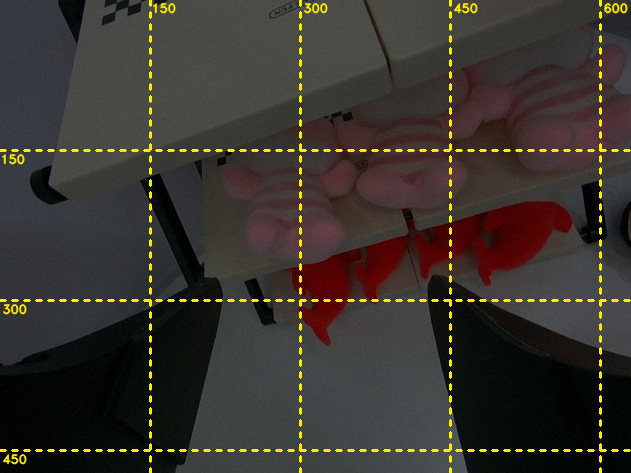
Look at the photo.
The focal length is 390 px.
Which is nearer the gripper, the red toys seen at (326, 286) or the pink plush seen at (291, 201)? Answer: the pink plush
